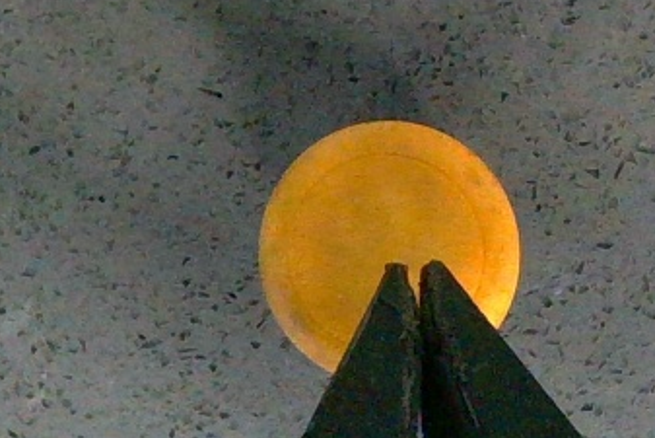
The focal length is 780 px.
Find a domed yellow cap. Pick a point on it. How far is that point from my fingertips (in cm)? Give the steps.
Where the fingertips would meet: pixel (415, 286), depth ~ 10.0 cm
Domed yellow cap: pixel (378, 195), depth ~ 10.6 cm
Ahead = object depth - fingertip depth = 10.6 - 10.0 = 0.6 cm
Right of the fingertips ~ -0.5 cm
Down from the fingertips ~ -1.1 cm
Distance = sqrt(ahead**2 + right**2 + down**2) = sqrt(0.6**2 + (-0.5)**2 + (-1.1)**2) = 1.3 cm
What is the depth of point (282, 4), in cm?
18.4
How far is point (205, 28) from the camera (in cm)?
18.5
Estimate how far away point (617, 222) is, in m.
0.168
